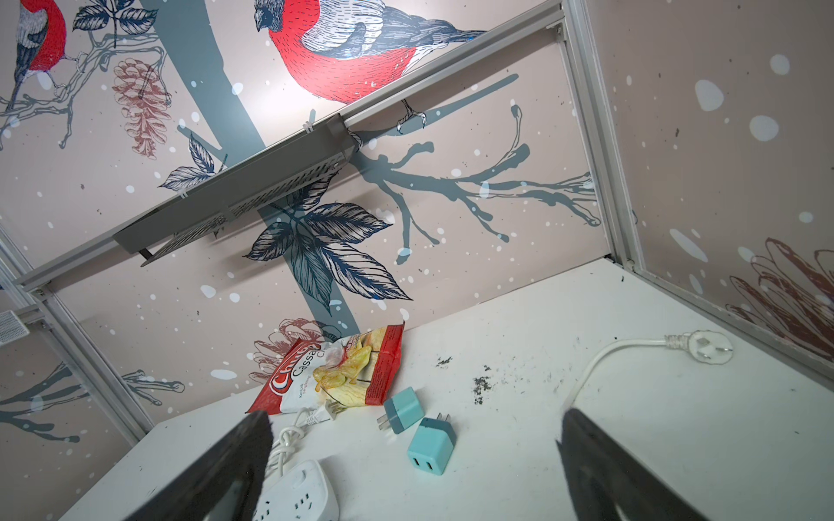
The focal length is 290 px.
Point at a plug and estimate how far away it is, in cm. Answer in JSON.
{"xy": [435, 438], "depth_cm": 32.5}
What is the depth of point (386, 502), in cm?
31.1
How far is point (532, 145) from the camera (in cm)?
55.2
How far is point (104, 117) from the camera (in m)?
0.58
